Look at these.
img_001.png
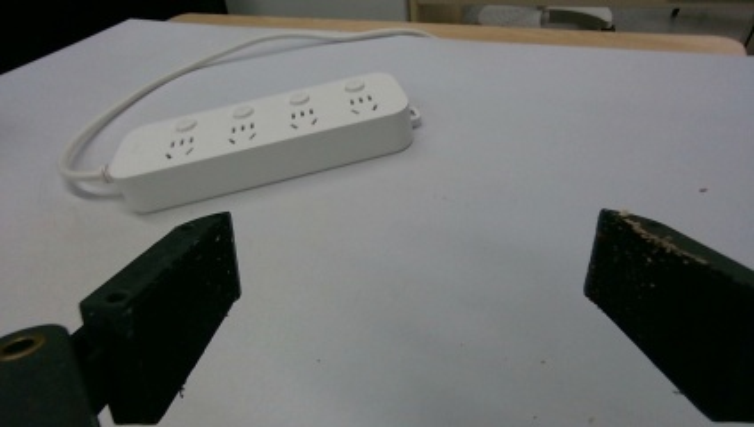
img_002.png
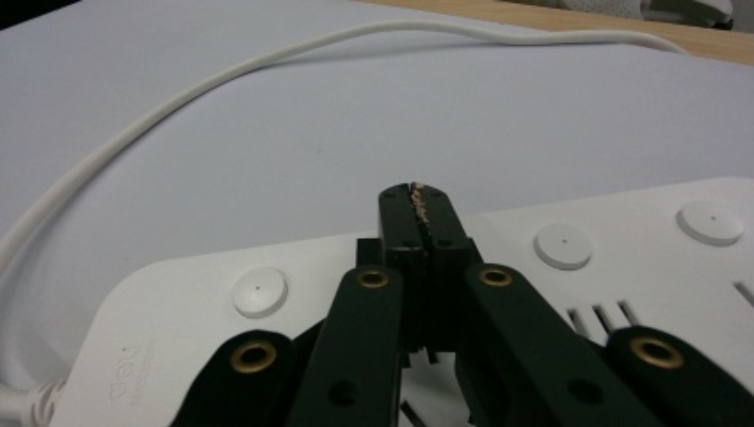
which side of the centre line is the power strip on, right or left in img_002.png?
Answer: right
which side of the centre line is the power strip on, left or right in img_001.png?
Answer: left
